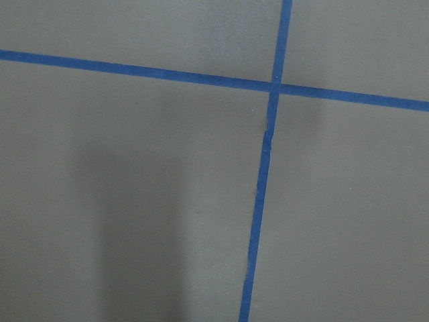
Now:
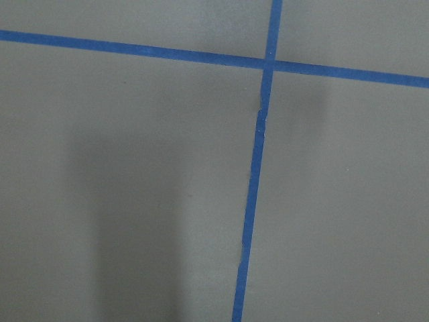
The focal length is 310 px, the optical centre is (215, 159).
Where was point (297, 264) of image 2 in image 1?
[300, 280]
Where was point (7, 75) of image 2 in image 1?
[24, 94]
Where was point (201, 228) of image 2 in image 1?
[208, 243]
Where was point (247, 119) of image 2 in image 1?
[253, 139]
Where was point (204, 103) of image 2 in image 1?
[213, 124]
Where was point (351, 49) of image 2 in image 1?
[354, 74]
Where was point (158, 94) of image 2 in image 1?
[169, 114]
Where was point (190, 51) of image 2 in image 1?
[200, 74]
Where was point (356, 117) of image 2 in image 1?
[359, 139]
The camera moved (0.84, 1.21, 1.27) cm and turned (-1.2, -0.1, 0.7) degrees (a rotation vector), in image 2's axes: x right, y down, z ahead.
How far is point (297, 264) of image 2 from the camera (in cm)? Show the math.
Same point in image 1: (300, 280)
Lens distortion: small
Without the rotation = (300, 280) rotated by (1.2, 0.1, -0.7) degrees = (301, 272)
Shift in y = 272 - 264 = 8 px, too small to triangulate
Depth ≈ 32.2 cm
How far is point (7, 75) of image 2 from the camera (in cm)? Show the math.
Same point in image 1: (24, 94)
Lens distortion: small
Without the rotation = (24, 94) rotated by (1.2, 0.1, -0.7) degrees = (23, 90)
Shift in x = 23 - 7 = 16 px
Pixels from centre = 23 - 215 = -192 px
Depth = (focal length × move right - pixels from centre × move ahead) / shift = (310 × 0.84 - (-192) × 1.27) / 16 = (260.4 - (-243.84)) / 16 = 504.24 / 16 = 31.5 cm
